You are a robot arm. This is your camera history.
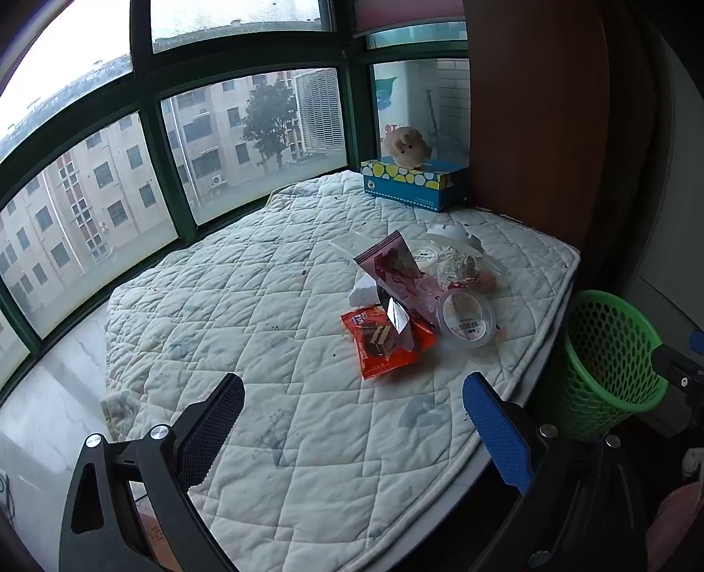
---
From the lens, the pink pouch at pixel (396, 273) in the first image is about 31cm away.
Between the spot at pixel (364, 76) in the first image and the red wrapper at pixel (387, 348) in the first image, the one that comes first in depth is the red wrapper at pixel (387, 348) in the first image.
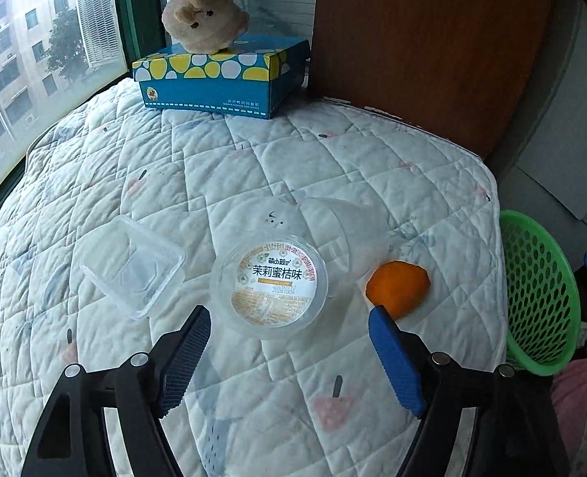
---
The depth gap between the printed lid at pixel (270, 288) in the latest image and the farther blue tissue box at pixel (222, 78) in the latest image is 9cm.
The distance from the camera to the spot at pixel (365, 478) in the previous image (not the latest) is 20cm.
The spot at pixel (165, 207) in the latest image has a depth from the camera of 21cm.
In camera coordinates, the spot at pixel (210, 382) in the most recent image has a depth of 14cm.
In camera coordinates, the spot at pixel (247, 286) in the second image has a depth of 16cm.
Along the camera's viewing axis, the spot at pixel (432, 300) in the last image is 18cm out.
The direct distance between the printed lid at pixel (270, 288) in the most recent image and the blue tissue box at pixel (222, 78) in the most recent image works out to 25cm.
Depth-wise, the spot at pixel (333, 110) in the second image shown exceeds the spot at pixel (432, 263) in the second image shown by 12cm.
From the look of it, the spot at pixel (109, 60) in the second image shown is 37cm from the camera.
